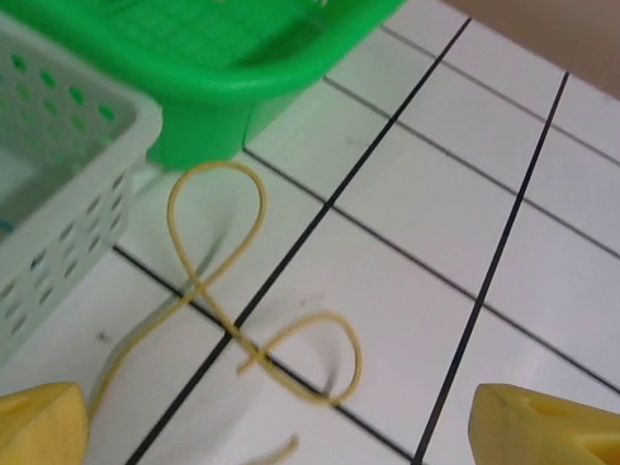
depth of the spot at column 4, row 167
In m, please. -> Looks like 0.240 meters.
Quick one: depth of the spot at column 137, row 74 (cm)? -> The depth is 17.9 centimeters.
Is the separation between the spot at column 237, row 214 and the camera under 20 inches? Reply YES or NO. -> YES
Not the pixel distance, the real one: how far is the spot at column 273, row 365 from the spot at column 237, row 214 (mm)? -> Close to 85 millimeters.
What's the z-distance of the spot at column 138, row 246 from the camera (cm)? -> About 24.3 centimeters.
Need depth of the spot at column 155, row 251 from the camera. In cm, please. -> 24.4 centimeters from the camera.
